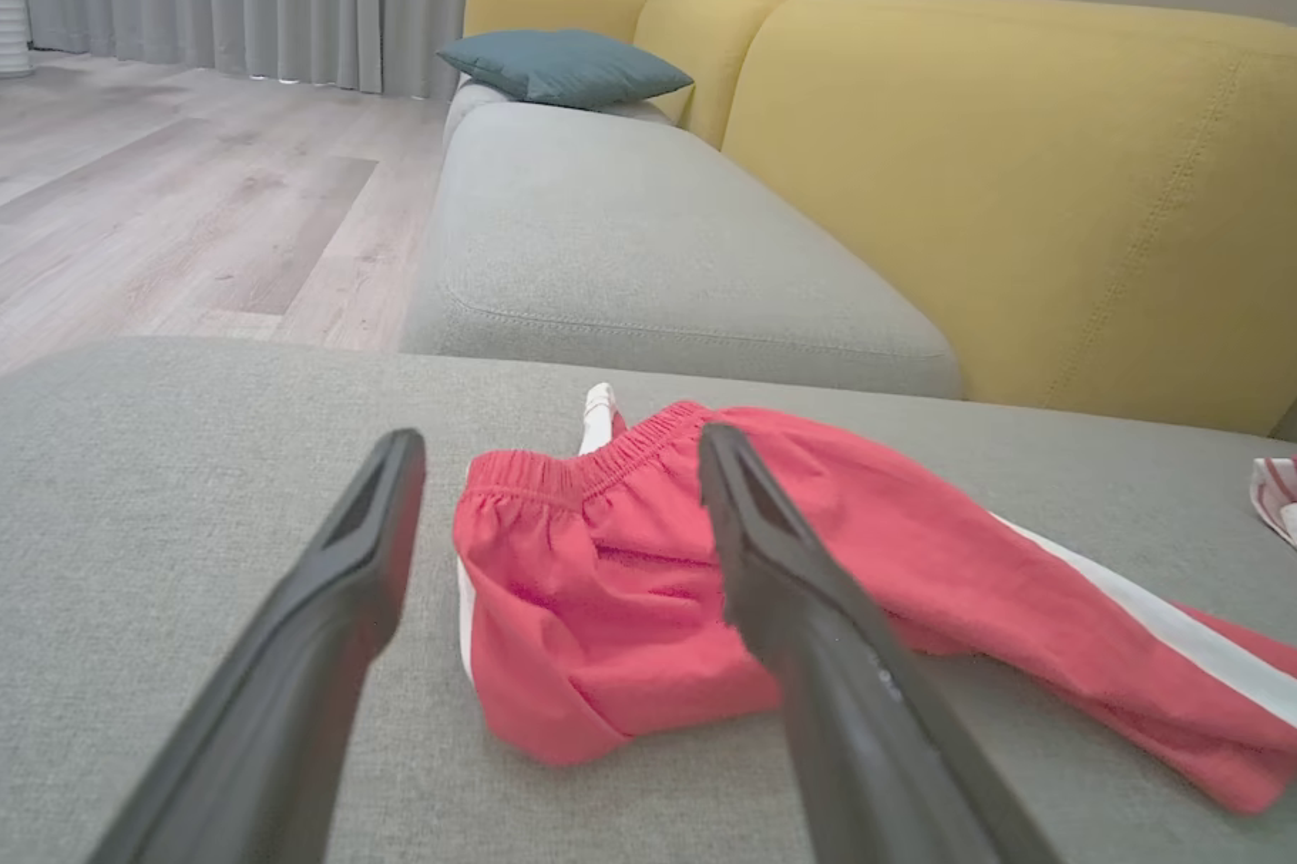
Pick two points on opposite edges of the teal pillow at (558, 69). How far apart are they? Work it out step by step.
Physical span: about 54.5 cm
Endpoints: (457, 69), (676, 69)
Apparent span = 676 - 457 = 219 px
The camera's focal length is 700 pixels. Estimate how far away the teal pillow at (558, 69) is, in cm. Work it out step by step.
Depth = focal length * physical span / apparent span = 700 * 54.5 / 219 = 174.2 cm
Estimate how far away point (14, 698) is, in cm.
21.6
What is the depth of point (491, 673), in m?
0.211
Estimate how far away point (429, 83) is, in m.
3.474
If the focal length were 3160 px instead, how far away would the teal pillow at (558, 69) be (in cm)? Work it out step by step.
Depth = focal length * physical span / apparent span = 3160 * 54.5 / 219 = 786.4 cm
